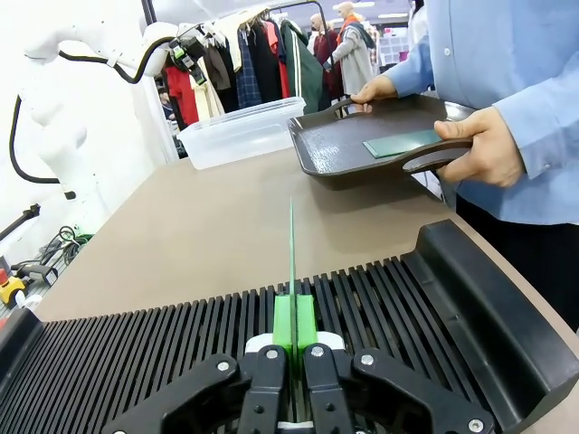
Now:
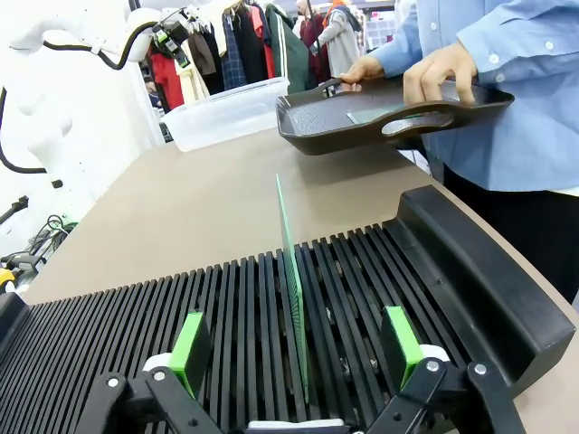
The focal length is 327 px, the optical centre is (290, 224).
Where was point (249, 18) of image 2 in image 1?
[264, 34]
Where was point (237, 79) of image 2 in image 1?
[251, 95]
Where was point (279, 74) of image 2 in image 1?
[293, 92]
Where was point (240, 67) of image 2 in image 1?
[254, 83]
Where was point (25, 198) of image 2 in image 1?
[37, 206]
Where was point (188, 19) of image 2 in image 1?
[205, 35]
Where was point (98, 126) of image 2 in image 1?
[111, 137]
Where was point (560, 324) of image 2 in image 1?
[569, 363]
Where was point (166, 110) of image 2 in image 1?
[179, 124]
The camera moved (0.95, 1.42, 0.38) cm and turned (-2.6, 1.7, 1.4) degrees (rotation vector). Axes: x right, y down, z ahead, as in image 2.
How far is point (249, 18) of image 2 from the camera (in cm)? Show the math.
Match in image 1: (264, 34)
Lens distortion: too large to triangulate
Depth: about 163.1 cm
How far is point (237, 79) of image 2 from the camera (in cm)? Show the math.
Match in image 1: (251, 95)
Lens distortion: too large to triangulate
Depth: about 175.2 cm
